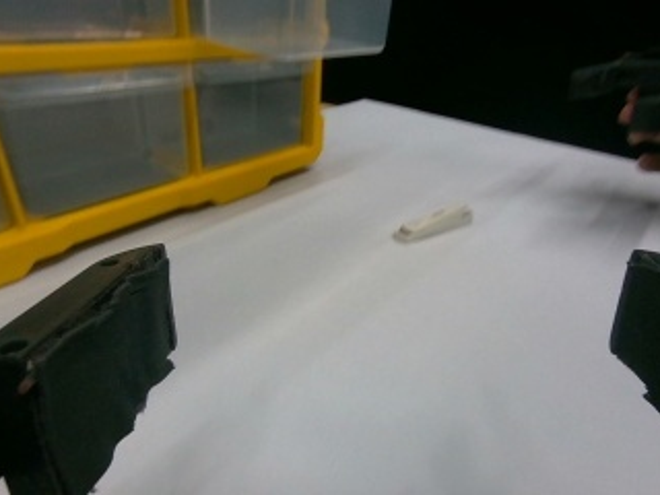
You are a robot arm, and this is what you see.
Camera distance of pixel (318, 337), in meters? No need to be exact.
0.23
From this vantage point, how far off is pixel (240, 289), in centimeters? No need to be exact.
27
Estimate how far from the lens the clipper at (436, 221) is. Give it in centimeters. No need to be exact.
34
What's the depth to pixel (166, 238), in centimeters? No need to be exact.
31
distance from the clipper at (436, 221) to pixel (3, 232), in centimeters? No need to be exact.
27
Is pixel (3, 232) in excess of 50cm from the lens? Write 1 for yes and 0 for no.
0
